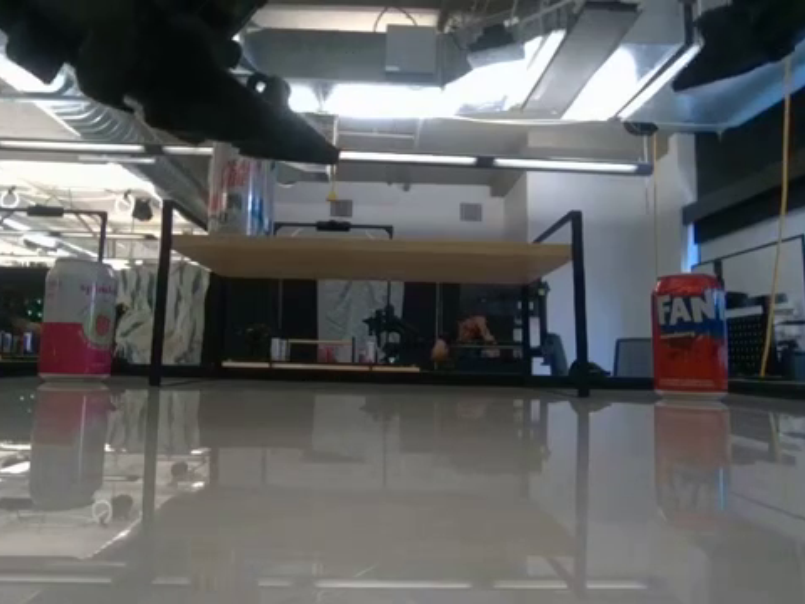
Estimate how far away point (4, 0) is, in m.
0.351
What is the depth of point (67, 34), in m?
0.337
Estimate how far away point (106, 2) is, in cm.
25.4
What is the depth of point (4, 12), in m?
0.359
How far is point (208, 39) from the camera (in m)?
0.288
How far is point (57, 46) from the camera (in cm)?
34.7
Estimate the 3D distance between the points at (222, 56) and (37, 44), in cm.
15.4
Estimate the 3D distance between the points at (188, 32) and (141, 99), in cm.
8.5
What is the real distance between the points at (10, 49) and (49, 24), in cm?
3.3
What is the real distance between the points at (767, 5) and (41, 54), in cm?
55.9
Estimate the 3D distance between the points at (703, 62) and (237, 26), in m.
0.429
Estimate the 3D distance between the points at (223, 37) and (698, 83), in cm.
44.4
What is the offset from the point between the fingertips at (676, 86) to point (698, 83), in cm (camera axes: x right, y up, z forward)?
0.6, -0.8, -2.8
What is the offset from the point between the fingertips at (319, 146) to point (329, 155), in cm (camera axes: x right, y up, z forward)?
0.3, 0.3, 3.0
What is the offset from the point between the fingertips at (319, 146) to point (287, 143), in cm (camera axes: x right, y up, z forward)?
-1.4, -0.7, -3.2
